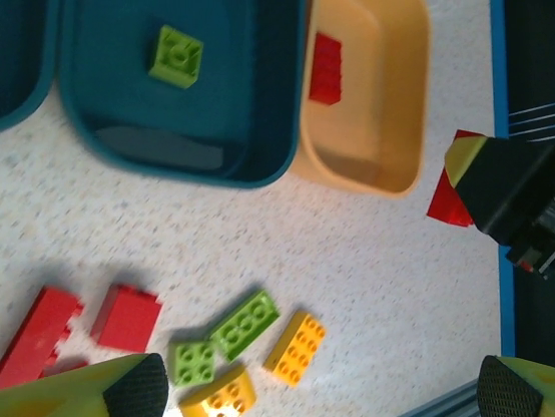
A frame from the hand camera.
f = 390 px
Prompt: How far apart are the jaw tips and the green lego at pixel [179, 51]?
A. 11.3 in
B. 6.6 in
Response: A

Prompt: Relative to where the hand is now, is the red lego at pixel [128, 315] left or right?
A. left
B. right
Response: A

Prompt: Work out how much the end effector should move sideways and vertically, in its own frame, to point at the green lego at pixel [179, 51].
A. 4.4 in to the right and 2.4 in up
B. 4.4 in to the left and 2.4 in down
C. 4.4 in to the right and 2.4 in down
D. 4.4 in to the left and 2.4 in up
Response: D

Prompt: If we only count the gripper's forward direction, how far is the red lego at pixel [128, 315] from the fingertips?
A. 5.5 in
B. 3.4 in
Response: A

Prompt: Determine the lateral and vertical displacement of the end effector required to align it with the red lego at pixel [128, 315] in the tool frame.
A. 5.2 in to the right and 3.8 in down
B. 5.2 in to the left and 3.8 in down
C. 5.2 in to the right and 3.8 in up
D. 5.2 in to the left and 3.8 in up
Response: B

